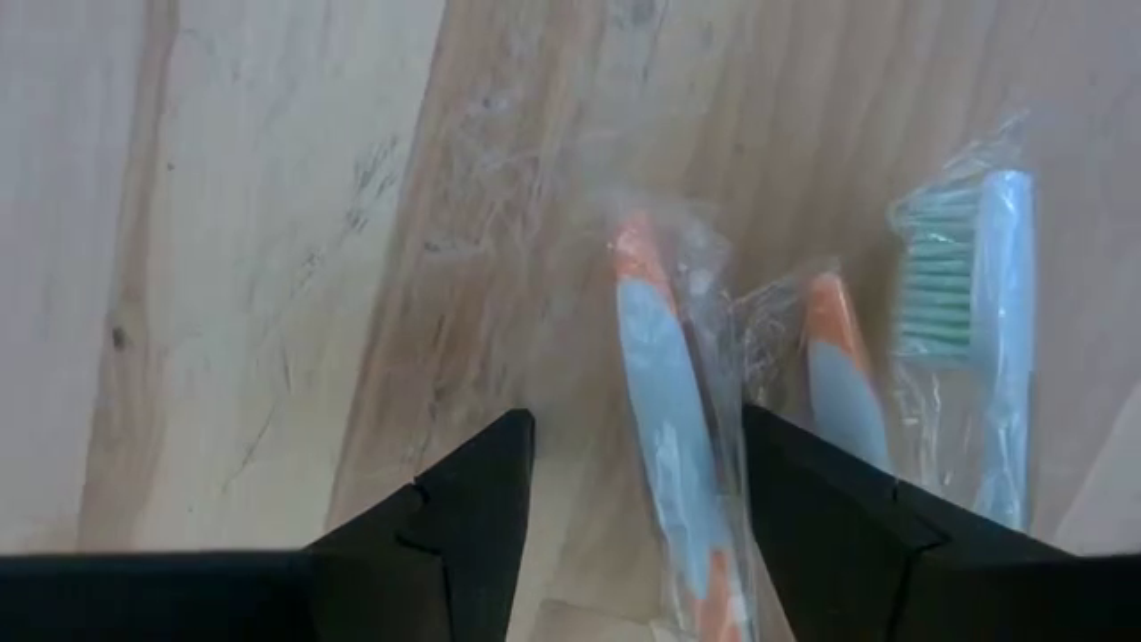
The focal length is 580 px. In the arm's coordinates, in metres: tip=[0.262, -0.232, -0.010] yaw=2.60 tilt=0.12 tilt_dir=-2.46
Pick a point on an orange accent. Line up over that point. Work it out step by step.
Orange accent: pixel (833, 327)
Spot straight below the gripper: (628, 426)
Error right in the image ≈ 0.036 m
Error up in the image ≈ 0.019 m
Image right, in the arm's axes = (cos(yaw), sin(yaw)) = (cos(2.60), sin(2.60)) = (-0.857, 0.516)
Image up, in the arm's axes = (-sin(yaw), cos(yaw)) = (-0.516, -0.857)
Move = error right * image right + error up * image up = 0.036 * (-0.857, 0.516) + 0.019 * (-0.516, -0.857) = (-0.041, 0.002) m
Target = tip + move = (0.262, -0.232) + (-0.041, 0.002) = (0.221, -0.230) m
Length of the move = sqrt((-0.041)^2 + 0.002^2) = 0.041 m
Already lined up (within 0.02 m)? 0.041 >= 0.02, so no
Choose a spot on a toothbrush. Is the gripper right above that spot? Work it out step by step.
Toothbrush: pixel (674, 443)
Spot straight below the gripper: (628, 426)
Error right in the image ≈ 0.009 m
Error up in the image ≈ -0.003 m
Image right, in the arm's axes = (cos(yaw), sin(yaw)) = (cos(2.60), sin(2.60)) = (-0.857, 0.516)
Image up, in the arm's axes = (-sin(yaw), cos(yaw)) = (-0.516, -0.857)
Move = error right * image right + error up * image up = 0.009 * (-0.857, 0.516) + (-0.003) * (-0.516, -0.857) = (-0.006, 0.007) m
Target = tip + move = (0.262, -0.232) + (-0.006, 0.007) = (0.256, -0.225) m
Length of the move = sqrt((-0.006)^2 + 0.007^2) = 0.009 m
Lined up (within 0.02 m)? 0.009 < 0.02, so yes
